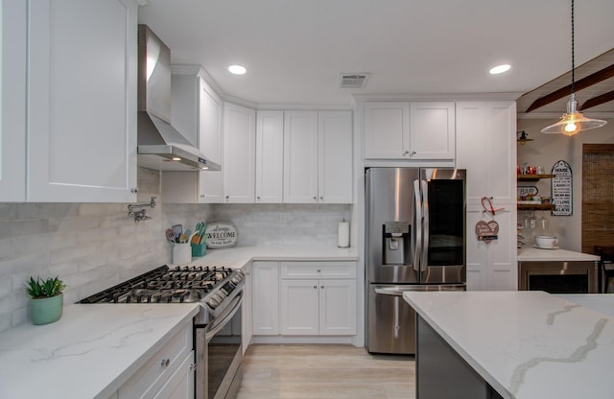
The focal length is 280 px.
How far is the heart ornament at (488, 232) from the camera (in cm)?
276.8
